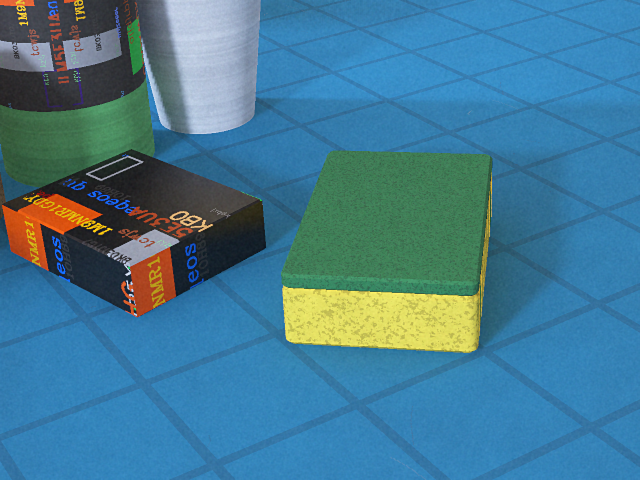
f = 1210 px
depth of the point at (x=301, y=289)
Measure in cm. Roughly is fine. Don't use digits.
Forty-four centimetres
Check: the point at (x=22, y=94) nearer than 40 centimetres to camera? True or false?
False
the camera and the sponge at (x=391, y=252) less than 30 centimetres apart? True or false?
False
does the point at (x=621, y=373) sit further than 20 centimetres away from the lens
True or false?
True
